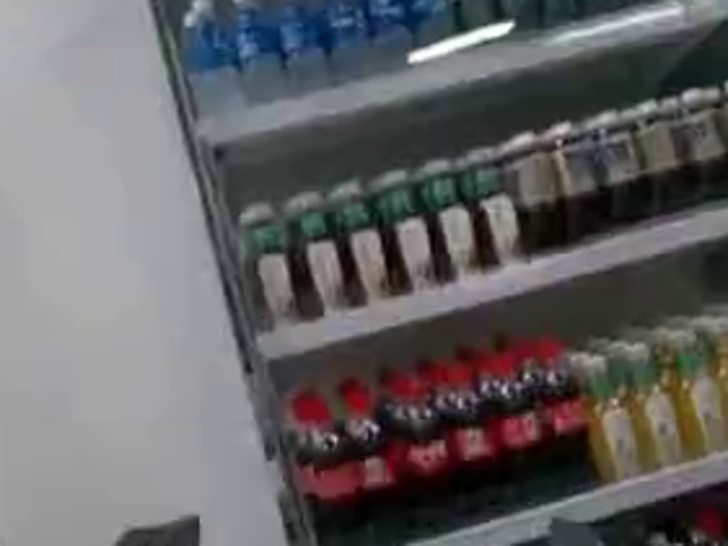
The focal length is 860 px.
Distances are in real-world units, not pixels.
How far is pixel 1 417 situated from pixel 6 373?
3.63 inches

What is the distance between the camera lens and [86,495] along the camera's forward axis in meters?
1.732

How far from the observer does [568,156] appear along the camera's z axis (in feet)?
4.469

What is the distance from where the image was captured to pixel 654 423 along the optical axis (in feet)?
4.286

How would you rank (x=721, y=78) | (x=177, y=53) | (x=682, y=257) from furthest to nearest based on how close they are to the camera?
1. (x=682, y=257)
2. (x=721, y=78)
3. (x=177, y=53)

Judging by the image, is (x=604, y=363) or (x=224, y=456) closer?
(x=604, y=363)

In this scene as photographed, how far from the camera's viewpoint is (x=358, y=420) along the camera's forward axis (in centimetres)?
126.9

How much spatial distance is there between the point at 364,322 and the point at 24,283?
34.32 inches

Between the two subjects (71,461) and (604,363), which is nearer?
(604,363)

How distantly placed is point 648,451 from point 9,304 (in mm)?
1278

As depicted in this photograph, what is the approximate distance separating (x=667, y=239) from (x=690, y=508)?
0.463 metres

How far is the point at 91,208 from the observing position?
5.875 feet

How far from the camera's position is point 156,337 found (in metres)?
1.773

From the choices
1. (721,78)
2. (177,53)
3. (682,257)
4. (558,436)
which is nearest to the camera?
(177,53)

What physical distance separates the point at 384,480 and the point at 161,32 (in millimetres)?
711

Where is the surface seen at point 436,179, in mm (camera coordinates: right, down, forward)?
(111, -143, 1348)

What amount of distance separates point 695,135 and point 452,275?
1.486 ft

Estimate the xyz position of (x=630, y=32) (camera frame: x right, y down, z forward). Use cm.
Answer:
(42.5, -38.3, 141.0)

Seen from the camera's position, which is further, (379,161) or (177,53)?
(379,161)

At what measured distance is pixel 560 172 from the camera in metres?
1.359

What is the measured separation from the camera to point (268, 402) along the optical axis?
1128 mm

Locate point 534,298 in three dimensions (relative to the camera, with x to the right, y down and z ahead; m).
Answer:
(0.326, 0.052, 1.661)

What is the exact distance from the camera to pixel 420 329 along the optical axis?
1609 mm
